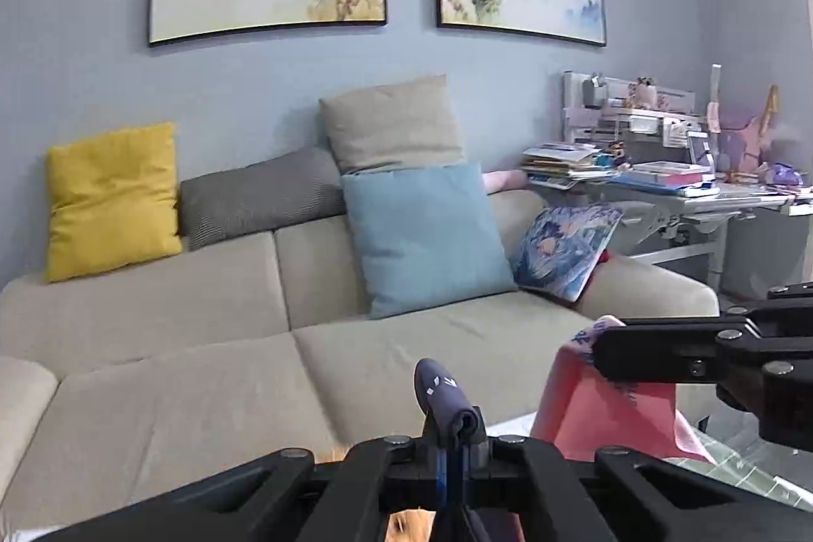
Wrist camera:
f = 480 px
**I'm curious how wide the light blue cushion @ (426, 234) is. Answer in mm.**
I'd put it at 416 millimeters.

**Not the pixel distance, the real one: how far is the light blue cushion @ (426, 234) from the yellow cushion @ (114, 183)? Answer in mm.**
Roughly 928 millimeters.

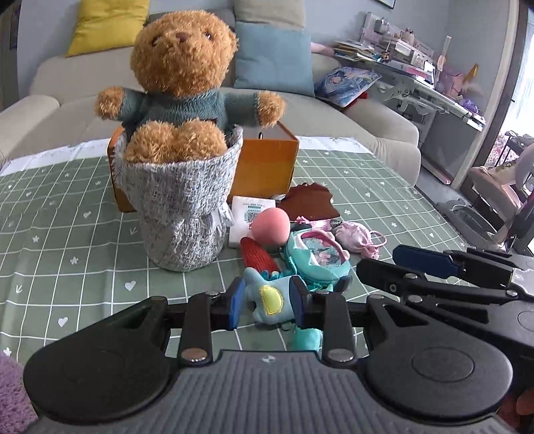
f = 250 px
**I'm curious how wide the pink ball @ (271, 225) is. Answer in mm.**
I'd put it at 52 millimeters.

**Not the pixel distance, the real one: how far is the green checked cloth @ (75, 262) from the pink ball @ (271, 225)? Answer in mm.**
Roughly 281 millimeters.

